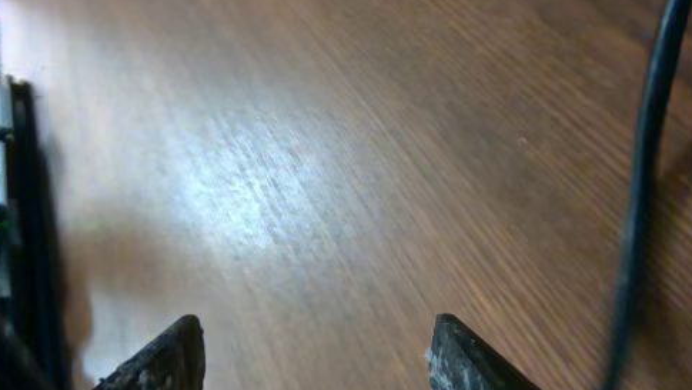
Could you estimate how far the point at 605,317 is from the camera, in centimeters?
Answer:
roughly 12.9 cm
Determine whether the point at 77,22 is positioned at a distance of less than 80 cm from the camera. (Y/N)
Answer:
Y
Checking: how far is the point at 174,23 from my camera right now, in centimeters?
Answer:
roughly 30.3 cm
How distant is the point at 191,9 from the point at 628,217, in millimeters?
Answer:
roughly 272 mm
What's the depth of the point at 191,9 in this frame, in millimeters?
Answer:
roughly 292 mm
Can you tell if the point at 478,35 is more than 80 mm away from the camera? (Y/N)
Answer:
Y
